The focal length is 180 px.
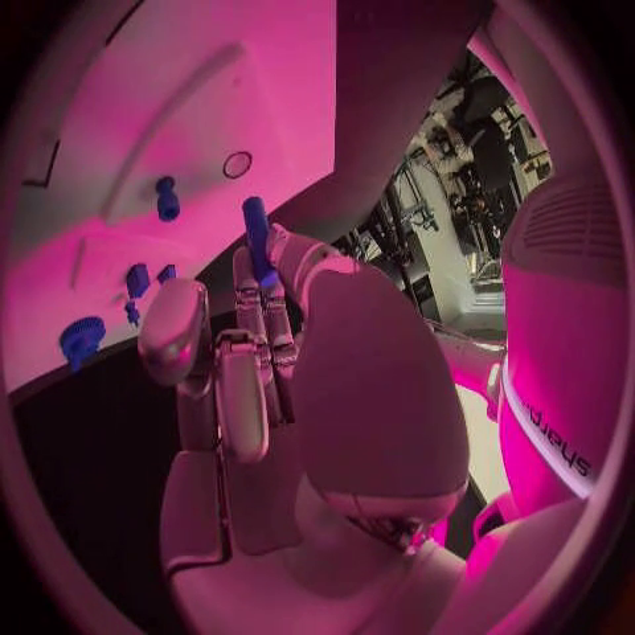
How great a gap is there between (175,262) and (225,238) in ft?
0.208

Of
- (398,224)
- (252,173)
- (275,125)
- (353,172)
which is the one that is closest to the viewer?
(275,125)

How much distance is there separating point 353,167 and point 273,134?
148mm

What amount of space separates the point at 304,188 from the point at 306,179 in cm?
1.8

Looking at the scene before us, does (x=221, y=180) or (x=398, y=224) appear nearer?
(x=221, y=180)

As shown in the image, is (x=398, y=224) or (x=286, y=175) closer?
(x=286, y=175)

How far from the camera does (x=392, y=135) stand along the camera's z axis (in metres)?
0.168

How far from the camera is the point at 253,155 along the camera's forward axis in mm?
107

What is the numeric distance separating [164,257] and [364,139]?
0.758 ft

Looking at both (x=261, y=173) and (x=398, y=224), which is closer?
(x=261, y=173)

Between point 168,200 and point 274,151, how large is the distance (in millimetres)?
85

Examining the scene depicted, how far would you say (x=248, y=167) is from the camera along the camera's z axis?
0.114 metres

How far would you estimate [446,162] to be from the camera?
1514mm

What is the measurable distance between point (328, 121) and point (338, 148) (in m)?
0.045

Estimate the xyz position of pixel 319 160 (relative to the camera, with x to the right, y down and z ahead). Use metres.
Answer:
(0.005, -0.131, 0.161)

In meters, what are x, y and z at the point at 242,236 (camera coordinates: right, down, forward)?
(-0.094, -0.084, 0.215)

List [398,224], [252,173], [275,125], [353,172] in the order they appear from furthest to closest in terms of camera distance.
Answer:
1. [398,224]
2. [353,172]
3. [252,173]
4. [275,125]

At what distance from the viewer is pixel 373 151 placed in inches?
7.46

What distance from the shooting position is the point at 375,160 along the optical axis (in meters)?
0.215

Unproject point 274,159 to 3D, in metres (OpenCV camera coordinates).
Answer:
(-0.033, -0.105, 0.125)

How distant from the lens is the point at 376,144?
17.7 cm

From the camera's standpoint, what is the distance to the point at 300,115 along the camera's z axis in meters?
0.098

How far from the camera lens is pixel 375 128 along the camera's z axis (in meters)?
0.146
